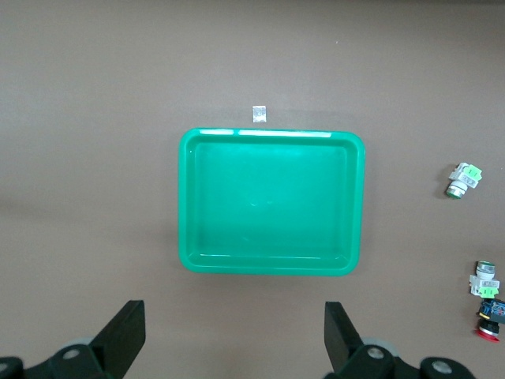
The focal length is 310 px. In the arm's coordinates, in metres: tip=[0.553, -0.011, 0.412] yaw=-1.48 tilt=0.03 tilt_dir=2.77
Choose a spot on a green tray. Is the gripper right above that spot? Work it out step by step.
Green tray: at (271, 199)
Where the gripper would land: (252, 199)
Error right in the image ≈ 0.034 m
Error up in the image ≈ 0.001 m
Image right, in the arm's axes = (cos(yaw), sin(yaw)) = (cos(-1.48), sin(-1.48)) = (0.091, -0.996)
Image up, in the arm's axes = (-sin(yaw), cos(yaw)) = (0.996, 0.091)
Move = error right × image right + error up × image up = 0.034 × (0.091, -0.996) + 0.001 × (0.996, 0.091) = (0.004, -0.034) m
Goal = tip + move = (0.553, -0.011) + (0.004, -0.034) = (0.557, -0.045) m
Length of the move = √(0.004² + (-0.034)²) = 0.034 m
Lined up (within 0.02 m)? 0.034 ≥ 0.02, so no
